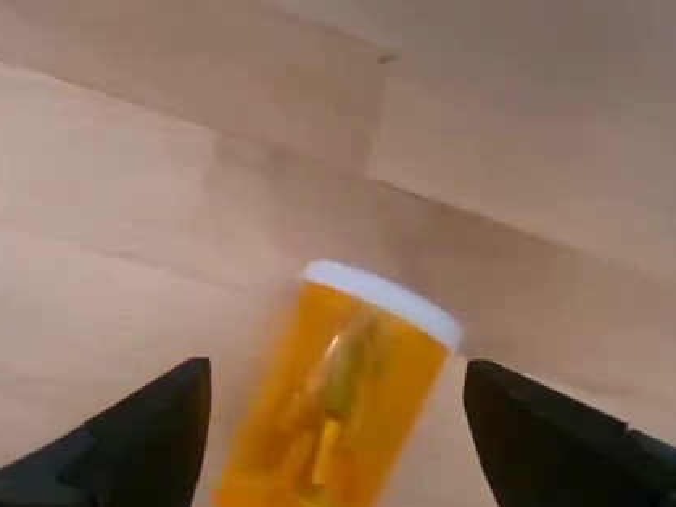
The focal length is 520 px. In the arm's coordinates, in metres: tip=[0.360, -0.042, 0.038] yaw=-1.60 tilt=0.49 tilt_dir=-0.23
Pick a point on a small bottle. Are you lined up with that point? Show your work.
Small bottle: at (369, 343)
Going straight down, the gripper lands at: (330, 376)
Gap right in the image ≈ 0.010 m
Gap up in the image ≈ 0.008 m
Image right, in the arm's axes = (cos(yaw), sin(yaw)) = (cos(-1.60), sin(-1.60)) = (-0.029, -1.000)
Image up, in the arm's axes = (-sin(yaw), cos(yaw)) = (1.000, -0.029)
Move = gap right × image right + gap up × image up = 0.010 × (-0.029, -1.000) + 0.008 × (1.000, -0.029) = (0.008, -0.010) m
Target = tip + move = (0.360, -0.042) + (0.008, -0.010) = (0.368, -0.052) m
Length of the move = √(0.008² + (-0.010)²) = 0.013 m
Lined up (within 0.02 m)? 0.013 < 0.02, so yes
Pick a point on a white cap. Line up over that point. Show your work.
White cap: at (333, 274)
Going straight down, the gripper lands at: (330, 376)
Gap right in the image ≈ 0.004 m
Gap up in the image ≈ 0.029 m
Image right, in the arm's axes = (cos(yaw), sin(yaw)) = (cos(-1.60), sin(-1.60)) = (-0.029, -1.000)
Image up, in the arm's axes = (-sin(yaw), cos(yaw)) = (1.000, -0.029)
Move = gap right × image right + gap up × image up = 0.004 × (-0.029, -1.000) + 0.029 × (1.000, -0.029) = (0.029, -0.005) m
Target = tip + move = (0.360, -0.042) + (0.029, -0.005) = (0.389, -0.047) m
Length of the move = √(0.029² + (-0.005)²) = 0.029 m
Lined up before the move (within 0.02 m)? 0.029 ≥ 0.02, so no
